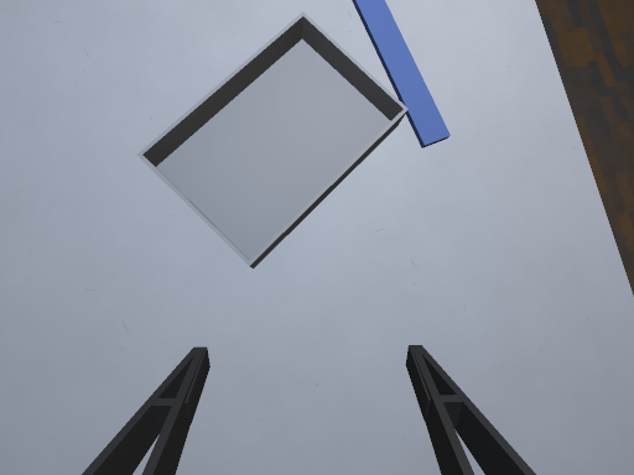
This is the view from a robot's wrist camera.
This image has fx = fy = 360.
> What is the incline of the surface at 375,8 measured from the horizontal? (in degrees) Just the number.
0
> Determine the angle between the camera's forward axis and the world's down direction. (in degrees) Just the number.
10
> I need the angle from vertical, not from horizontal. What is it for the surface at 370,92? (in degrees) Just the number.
1
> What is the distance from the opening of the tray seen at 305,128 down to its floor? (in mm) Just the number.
28
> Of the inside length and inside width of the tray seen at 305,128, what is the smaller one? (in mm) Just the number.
119
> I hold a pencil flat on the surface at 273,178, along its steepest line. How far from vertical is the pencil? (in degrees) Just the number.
90
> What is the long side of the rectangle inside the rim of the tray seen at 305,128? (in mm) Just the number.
181
